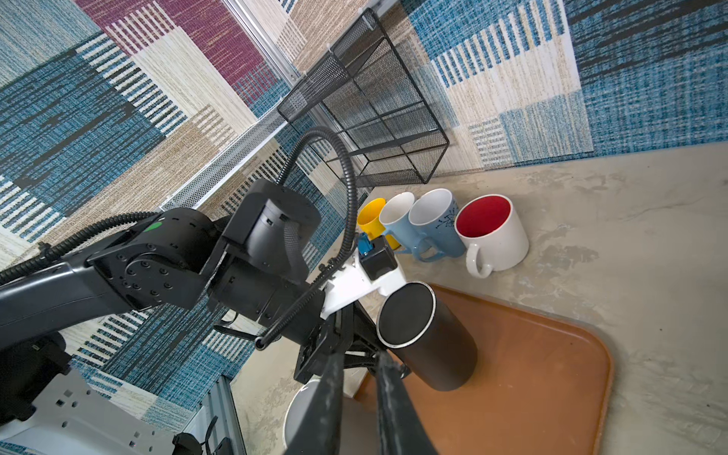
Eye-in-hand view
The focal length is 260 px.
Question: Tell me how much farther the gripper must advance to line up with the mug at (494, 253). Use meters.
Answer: 0.248 m.

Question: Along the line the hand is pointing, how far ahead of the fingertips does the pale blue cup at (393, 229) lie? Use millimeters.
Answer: 374 mm.

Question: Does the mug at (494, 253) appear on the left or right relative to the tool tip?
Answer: Right.

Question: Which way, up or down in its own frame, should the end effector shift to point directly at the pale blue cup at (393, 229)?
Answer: Down.

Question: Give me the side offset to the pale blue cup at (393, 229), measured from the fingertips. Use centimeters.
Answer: 6.9 cm right.

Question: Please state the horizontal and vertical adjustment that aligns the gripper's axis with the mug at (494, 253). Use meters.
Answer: 0.197 m right, 0.114 m down.

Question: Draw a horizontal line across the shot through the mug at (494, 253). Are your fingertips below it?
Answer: Yes.

